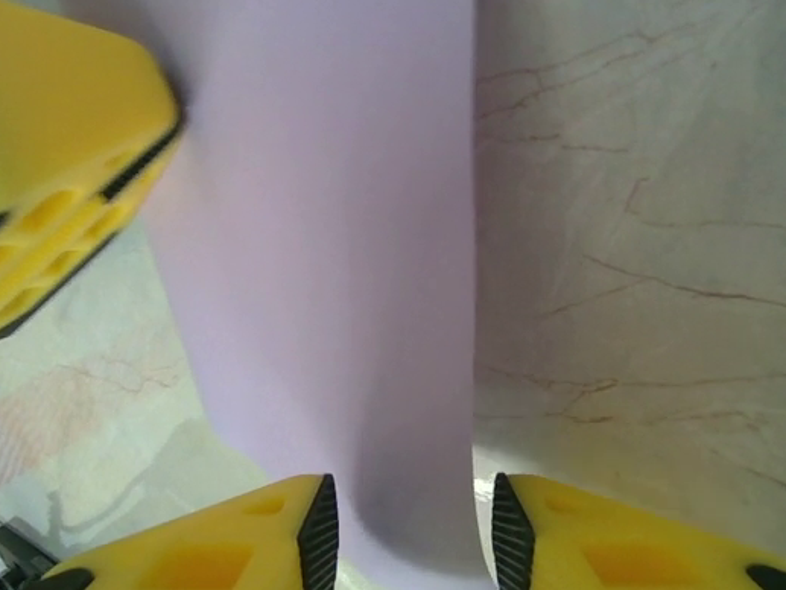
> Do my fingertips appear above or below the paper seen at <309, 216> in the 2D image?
below
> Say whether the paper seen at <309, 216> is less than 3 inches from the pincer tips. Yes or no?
yes
